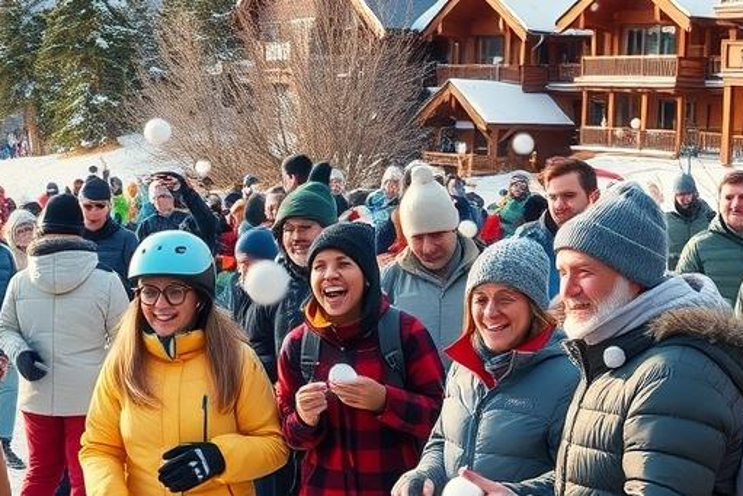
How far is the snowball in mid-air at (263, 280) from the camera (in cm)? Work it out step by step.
Edge pixels: (242, 283), (289, 283)
Physical span ~ 22.0 cm
Span in pixels = 289 - 242 = 47 px
Focal length ~ 1050 px
Depth = focal length * physical span / span in pixels = 1050 * 22.0 / 47 = 491.5 cm
